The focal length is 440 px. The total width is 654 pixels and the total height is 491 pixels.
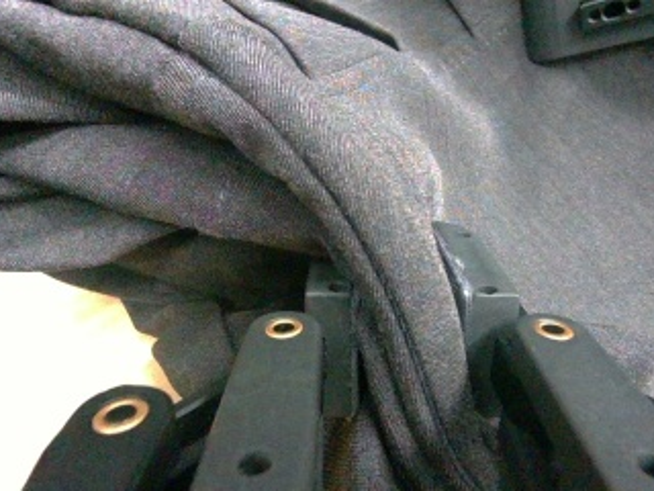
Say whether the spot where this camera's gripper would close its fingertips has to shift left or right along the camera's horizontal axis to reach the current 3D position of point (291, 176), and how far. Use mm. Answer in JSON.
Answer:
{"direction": "left", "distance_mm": 23}

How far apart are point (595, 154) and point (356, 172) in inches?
4.65

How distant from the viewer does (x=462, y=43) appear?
0.159 meters

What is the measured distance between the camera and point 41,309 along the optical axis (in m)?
0.148

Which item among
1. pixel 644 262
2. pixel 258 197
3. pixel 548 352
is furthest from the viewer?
pixel 644 262

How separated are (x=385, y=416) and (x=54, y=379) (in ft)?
0.359

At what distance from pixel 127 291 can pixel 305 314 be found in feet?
0.243

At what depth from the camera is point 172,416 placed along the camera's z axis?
0.201 ft

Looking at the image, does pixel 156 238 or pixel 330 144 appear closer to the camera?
pixel 330 144

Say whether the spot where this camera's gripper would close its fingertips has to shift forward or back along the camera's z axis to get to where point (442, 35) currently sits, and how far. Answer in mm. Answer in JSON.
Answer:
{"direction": "forward", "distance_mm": 49}

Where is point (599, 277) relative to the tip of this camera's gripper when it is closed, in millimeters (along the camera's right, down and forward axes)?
(66, 3, 17)

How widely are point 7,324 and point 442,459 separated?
140 millimetres

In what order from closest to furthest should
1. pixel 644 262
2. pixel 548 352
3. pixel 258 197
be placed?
1. pixel 548 352
2. pixel 258 197
3. pixel 644 262

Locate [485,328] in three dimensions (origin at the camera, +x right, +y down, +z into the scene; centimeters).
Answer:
(2.8, 1.4, 7.6)

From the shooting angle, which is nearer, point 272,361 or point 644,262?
point 272,361

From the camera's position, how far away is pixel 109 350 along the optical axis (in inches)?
5.56

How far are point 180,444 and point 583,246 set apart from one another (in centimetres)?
12.6

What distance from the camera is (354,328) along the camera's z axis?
3.09 inches

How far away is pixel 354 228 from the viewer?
7.4 centimetres

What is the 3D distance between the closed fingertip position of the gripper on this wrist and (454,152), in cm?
4.9

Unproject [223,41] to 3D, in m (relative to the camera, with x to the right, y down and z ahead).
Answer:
(-0.018, -0.035, 0.077)

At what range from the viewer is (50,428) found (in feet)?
0.417

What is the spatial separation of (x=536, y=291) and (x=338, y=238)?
0.246 ft

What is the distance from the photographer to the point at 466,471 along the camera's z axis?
0.073 m

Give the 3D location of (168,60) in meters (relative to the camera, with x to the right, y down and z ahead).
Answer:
(-0.027, -0.032, 0.078)

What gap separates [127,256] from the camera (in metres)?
0.114
